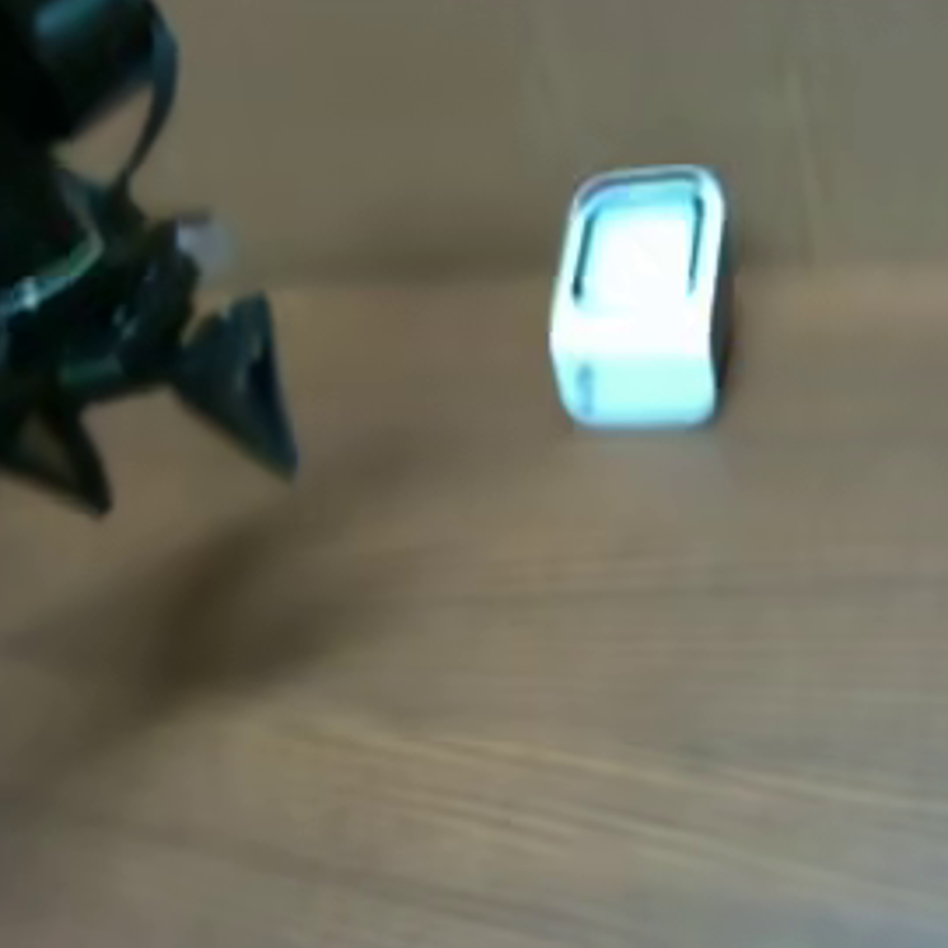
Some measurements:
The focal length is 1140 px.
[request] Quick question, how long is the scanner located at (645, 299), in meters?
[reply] About 0.154 m, I think.
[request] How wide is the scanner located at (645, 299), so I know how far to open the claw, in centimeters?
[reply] Probably around 9.7 cm.
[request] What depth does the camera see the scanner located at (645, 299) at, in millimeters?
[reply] Its depth is about 618 mm.
